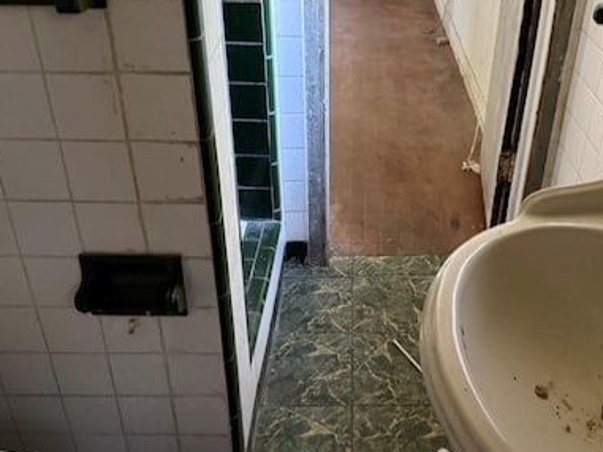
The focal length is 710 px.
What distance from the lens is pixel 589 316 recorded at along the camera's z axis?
1.01 m

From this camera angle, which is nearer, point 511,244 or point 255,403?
point 511,244

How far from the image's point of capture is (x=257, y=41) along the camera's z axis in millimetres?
1998

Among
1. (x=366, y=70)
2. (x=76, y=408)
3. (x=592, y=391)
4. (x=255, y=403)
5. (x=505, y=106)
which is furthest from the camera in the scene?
(x=366, y=70)

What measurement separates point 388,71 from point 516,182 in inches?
80.0

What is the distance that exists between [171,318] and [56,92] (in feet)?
1.51

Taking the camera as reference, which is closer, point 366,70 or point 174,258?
point 174,258

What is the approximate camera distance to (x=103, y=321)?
1375 millimetres

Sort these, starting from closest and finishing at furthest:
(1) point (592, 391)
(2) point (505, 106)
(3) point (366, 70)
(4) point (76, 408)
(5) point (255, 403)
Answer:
(1) point (592, 391) < (4) point (76, 408) < (5) point (255, 403) < (2) point (505, 106) < (3) point (366, 70)

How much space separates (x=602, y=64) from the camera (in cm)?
168

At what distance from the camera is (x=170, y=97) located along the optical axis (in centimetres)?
114

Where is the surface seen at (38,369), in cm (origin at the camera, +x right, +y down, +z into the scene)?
(-53, 29, 144)

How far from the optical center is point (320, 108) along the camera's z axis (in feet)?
7.16

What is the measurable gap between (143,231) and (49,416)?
1.70 ft

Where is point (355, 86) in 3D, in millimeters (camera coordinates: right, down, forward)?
(301, -772, 3928)

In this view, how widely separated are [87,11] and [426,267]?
1570 millimetres

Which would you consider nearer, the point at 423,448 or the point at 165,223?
the point at 165,223

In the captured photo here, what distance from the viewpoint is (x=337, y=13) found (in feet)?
16.9

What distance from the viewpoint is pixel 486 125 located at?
2747 millimetres

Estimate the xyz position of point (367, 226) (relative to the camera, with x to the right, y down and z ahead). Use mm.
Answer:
(251, 4, 2644)

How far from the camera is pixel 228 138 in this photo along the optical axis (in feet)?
4.48

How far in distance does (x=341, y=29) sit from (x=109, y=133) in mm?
3893

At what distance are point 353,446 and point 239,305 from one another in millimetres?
515
